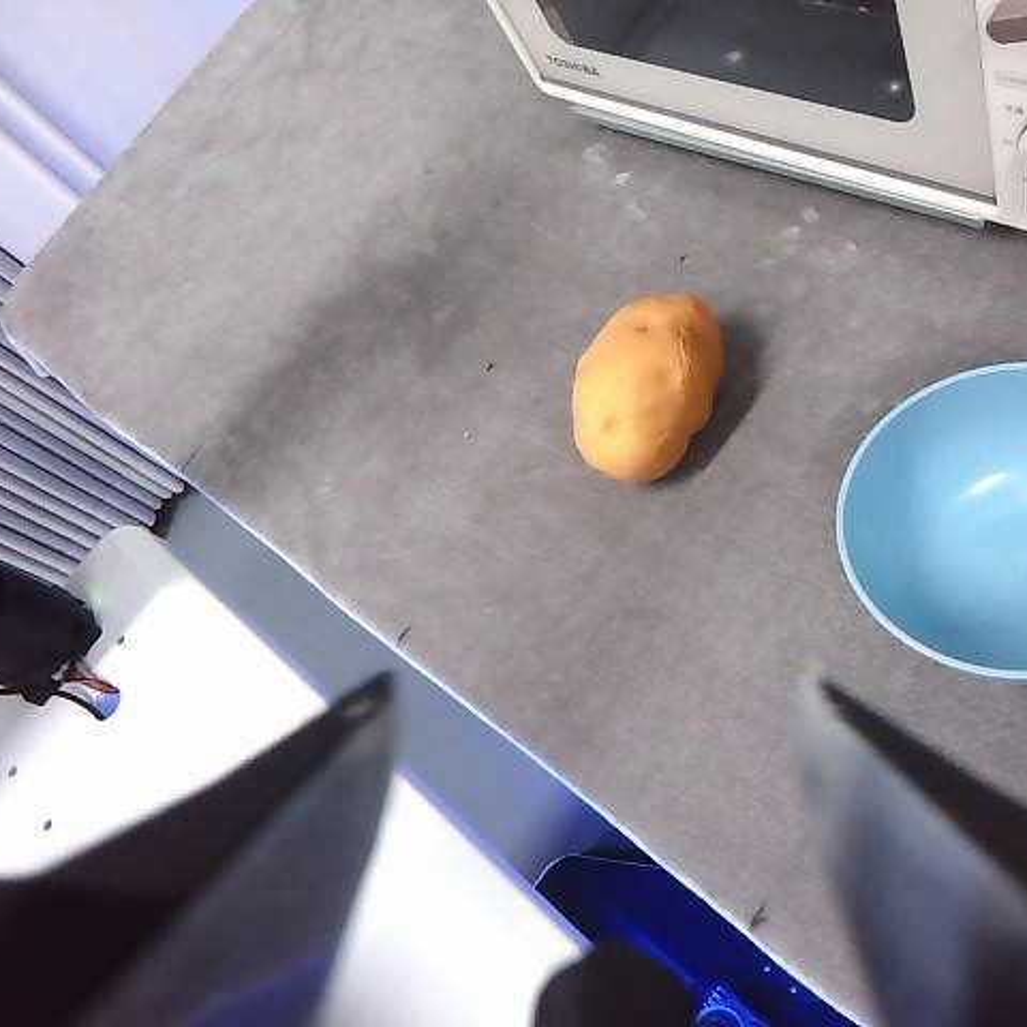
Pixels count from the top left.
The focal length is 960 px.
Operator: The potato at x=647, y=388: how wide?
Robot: 6.5 cm
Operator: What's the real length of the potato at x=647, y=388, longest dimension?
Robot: 9.4 cm
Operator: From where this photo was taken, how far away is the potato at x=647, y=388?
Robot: 42.9 cm
